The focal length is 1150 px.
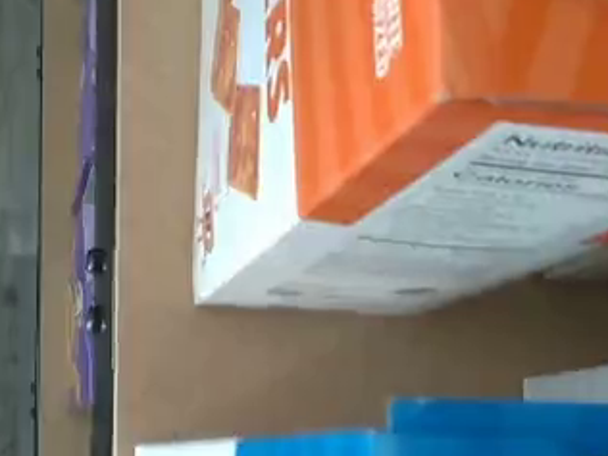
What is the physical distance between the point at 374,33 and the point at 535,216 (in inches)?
2.25

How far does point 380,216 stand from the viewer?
225 millimetres

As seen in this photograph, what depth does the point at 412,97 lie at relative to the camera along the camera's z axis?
168 millimetres

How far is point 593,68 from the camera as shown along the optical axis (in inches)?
6.33

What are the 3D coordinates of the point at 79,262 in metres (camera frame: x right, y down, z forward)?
(-0.162, 0.025, 0.839)

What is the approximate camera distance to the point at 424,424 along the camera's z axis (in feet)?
0.470

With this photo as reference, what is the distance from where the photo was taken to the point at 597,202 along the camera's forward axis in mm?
211

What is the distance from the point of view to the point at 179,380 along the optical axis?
0.349 m

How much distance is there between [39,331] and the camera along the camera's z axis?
0.996m

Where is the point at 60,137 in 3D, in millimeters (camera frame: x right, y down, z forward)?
(-214, -79, 1023)

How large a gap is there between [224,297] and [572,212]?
0.142 metres

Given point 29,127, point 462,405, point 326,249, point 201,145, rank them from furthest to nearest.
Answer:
point 29,127, point 201,145, point 326,249, point 462,405

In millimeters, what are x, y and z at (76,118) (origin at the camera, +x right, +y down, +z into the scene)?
(-200, -96, 1018)

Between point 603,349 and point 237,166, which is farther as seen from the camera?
point 603,349

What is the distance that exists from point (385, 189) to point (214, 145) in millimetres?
124

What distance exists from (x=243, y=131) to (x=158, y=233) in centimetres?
8.3

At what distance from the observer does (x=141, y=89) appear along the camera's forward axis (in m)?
0.366

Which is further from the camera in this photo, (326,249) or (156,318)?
(156,318)

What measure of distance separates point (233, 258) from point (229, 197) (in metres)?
0.016

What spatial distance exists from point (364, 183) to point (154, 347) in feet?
0.536

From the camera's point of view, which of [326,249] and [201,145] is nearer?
[326,249]

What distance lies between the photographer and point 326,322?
36.2 centimetres

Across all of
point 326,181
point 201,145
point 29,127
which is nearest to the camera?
point 326,181
